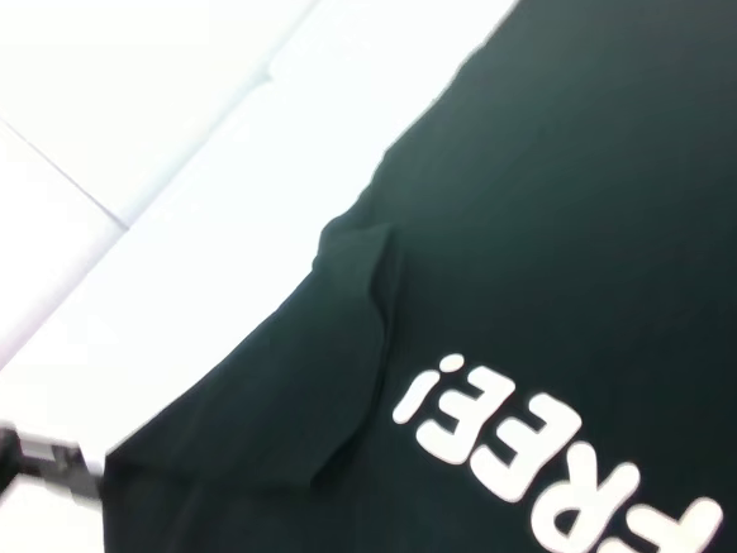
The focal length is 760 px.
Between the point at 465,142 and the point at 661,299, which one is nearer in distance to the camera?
the point at 661,299

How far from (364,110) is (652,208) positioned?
0.305 metres

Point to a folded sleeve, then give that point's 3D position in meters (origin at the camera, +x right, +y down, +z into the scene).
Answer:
(352, 347), at (-0.010, 0.044, 0.469)

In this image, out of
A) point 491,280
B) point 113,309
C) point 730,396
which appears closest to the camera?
point 730,396

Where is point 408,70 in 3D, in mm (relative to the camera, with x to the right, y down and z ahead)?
(34, -176, 659)

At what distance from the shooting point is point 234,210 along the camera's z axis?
66.9cm

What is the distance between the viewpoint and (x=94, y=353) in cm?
63.7

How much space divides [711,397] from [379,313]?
0.205 metres

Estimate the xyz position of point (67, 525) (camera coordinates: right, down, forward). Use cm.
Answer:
(-19.7, 16.4, 50.9)

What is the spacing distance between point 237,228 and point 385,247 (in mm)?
180

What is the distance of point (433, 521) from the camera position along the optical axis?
0.362m

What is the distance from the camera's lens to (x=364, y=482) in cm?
40.0

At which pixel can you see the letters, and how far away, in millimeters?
[581,475], 338 millimeters

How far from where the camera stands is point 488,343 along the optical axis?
0.416 m

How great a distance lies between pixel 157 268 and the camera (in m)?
0.675

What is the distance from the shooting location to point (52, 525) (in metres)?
0.518

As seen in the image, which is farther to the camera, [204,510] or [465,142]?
[465,142]

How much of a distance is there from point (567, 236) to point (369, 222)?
158 mm

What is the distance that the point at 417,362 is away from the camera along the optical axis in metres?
0.434
